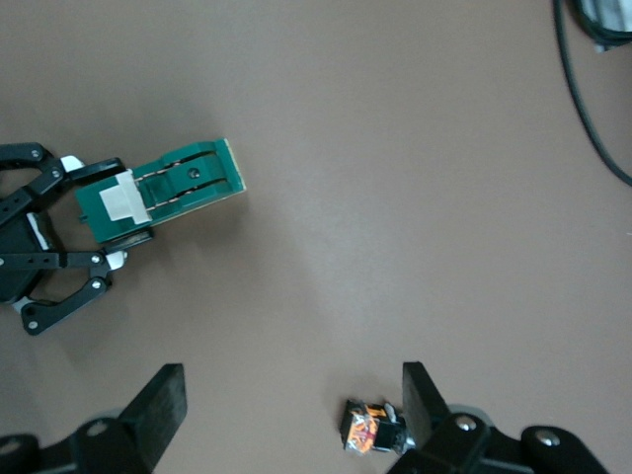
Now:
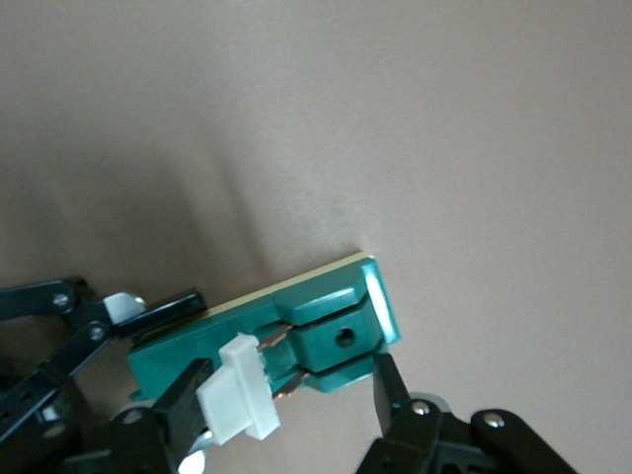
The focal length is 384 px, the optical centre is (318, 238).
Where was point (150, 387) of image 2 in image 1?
[88, 209]
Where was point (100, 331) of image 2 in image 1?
[57, 172]
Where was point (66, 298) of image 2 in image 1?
[38, 153]
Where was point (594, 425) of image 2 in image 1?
[406, 267]
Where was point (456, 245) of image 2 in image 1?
[292, 138]
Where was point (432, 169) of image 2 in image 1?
[271, 88]
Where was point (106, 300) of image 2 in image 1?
[62, 159]
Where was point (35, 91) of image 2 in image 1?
[20, 44]
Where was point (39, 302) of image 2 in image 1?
[24, 152]
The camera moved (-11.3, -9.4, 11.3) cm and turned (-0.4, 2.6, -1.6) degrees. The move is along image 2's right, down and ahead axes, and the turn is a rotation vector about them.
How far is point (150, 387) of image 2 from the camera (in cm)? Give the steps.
In image 1: (88, 209)
Lens distortion: small
Corrected for the turn = (88, 209) rotated by (0.4, -2.6, 1.6) degrees = (64, 199)
Disparity in y = 199 − 387 = -188 px
Pixels from centre = 199 − 238 = -39 px
Depth = (focal length × move down − pixels from centre × move ahead) / disparity = (384 × (-9.4) − (-39) × 11.3) / (-188) = (-3609.6 − (-440.7)) / (-188) = -3168.9 / (-188) = 16.9 cm
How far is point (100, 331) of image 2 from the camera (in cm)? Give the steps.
In image 1: (57, 172)
Lens distortion: small
Corrected for the turn = (57, 172) rotated by (0.4, -2.6, 1.6) degrees = (32, 159)
Disparity in y = 159 − 331 = -172 px
Pixels from centre = 159 − 238 = -79 px
Depth = (focal length × move down − pixels from centre × move ahead) / disparity = (384 × (-9.4) − (-79) × 11.3) / (-172) = (-3609.6 − (-892.7)) / (-172) = -2716.9 / (-172) = 15.8 cm
